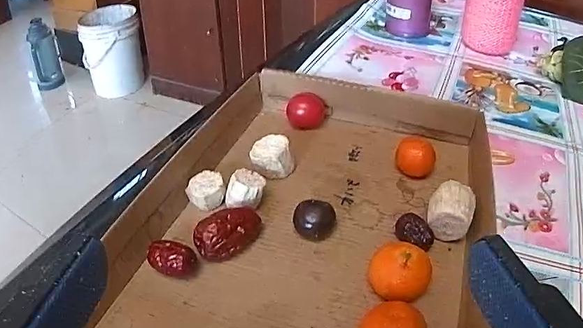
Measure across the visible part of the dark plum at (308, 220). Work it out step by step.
Real span ≈ 2.8 cm
Edge pixels: (292, 220), (336, 220)
Apparent span = 336 − 292 = 44 px
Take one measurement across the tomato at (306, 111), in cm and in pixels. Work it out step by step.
Real span ≈ 3.7 cm
Edge pixels: (285, 111), (328, 111)
Apparent span = 328 − 285 = 43 px
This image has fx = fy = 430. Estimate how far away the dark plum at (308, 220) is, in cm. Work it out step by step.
Depth = focal length × real span / apparent span = 430 × 2.8 / 44 = 27.4 cm
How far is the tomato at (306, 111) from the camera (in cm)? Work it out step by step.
Depth = focal length × real span / apparent span = 430 × 3.7 / 43 = 37.0 cm
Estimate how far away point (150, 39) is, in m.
1.797
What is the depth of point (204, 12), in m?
1.595
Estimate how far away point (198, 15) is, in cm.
161.5
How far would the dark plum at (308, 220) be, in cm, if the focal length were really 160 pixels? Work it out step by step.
Depth = focal length × real span / apparent span = 160 × 2.8 / 44 = 10.2 cm
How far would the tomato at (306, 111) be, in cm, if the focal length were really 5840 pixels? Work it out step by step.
Depth = focal length × real span / apparent span = 5840 × 3.7 / 43 = 502.5 cm
